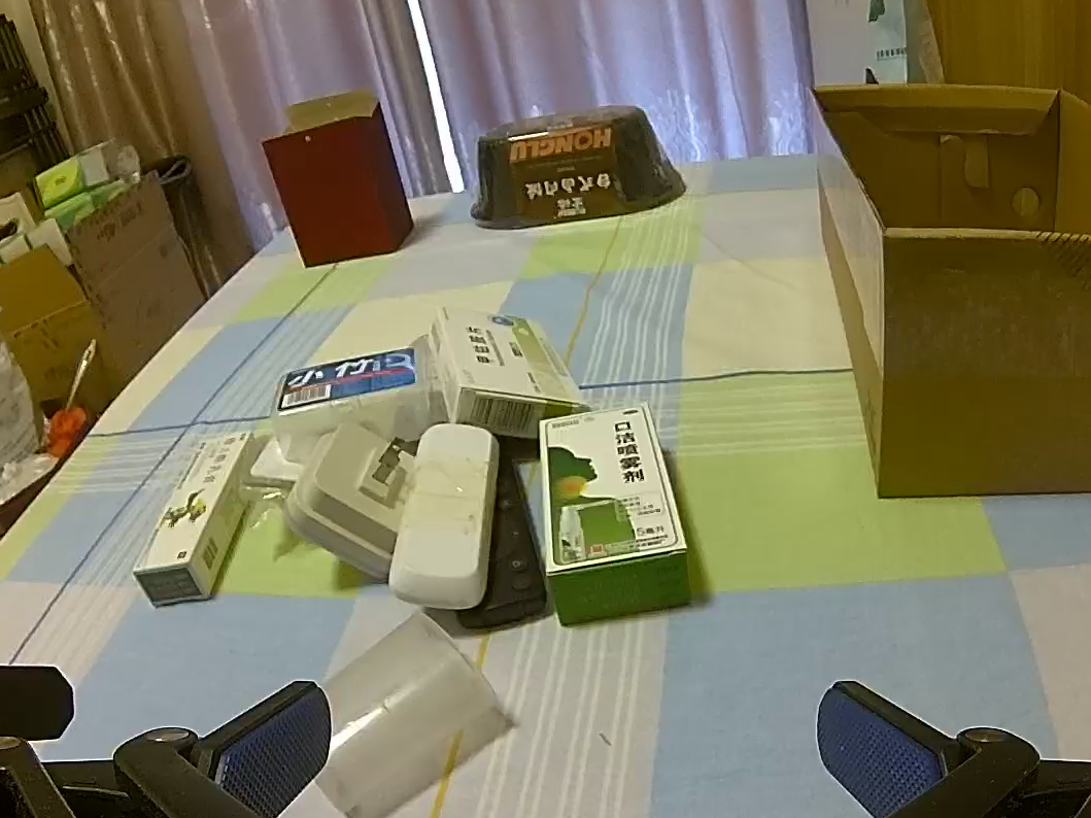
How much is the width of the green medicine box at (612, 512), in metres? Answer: It measures about 0.054 m.
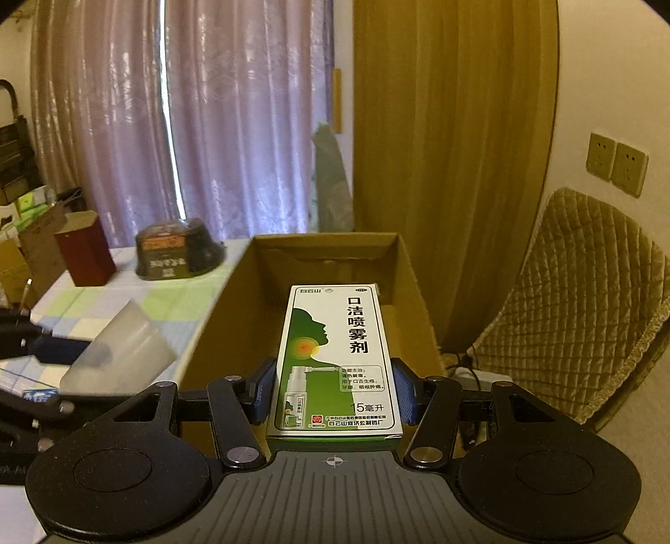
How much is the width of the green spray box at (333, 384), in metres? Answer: It measures about 0.050 m.
